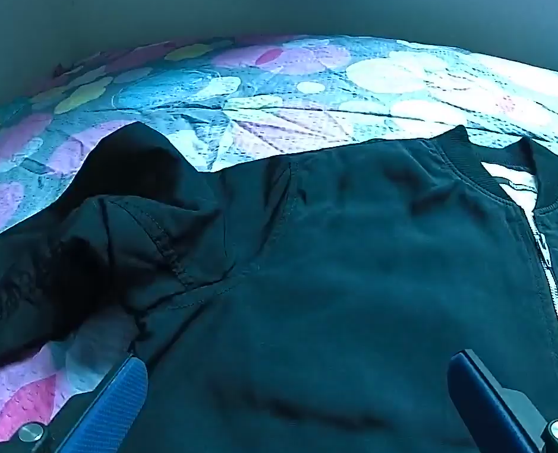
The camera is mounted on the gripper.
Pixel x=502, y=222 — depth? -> about 25.0 centimeters
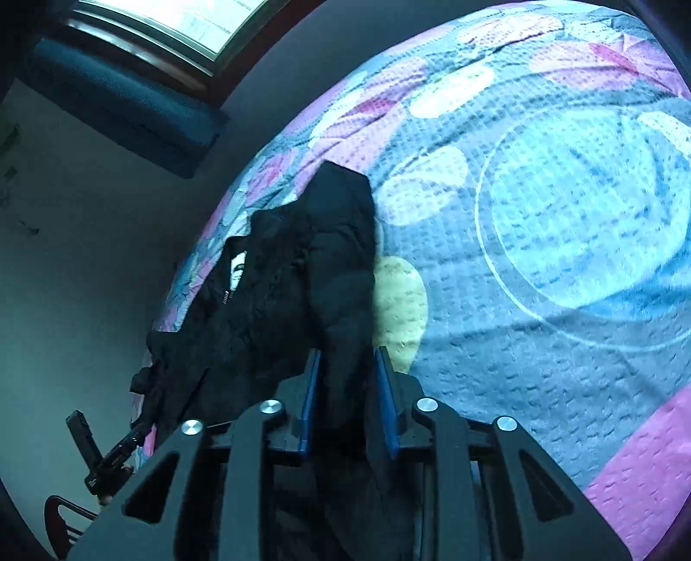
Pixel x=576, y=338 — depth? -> about 9.1 centimeters
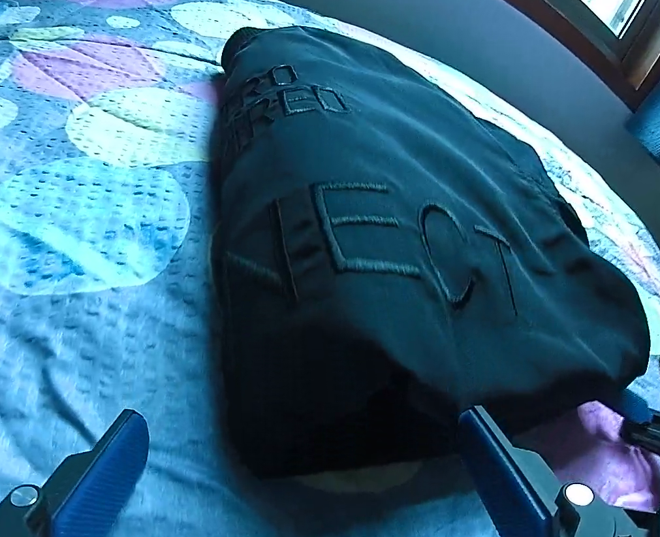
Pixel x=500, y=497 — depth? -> about 8.2 centimeters
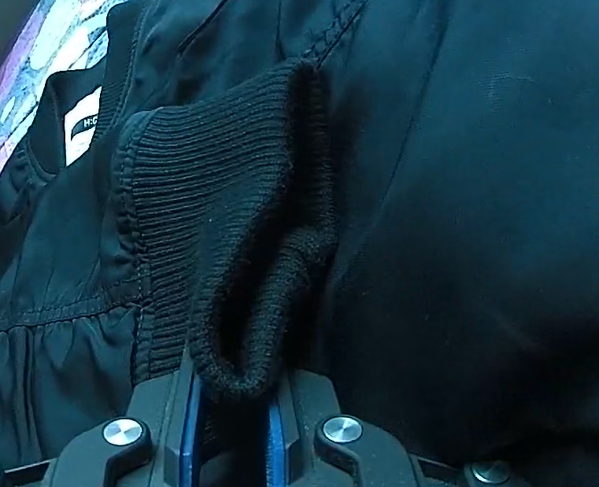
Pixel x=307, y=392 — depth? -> about 9.3 centimeters
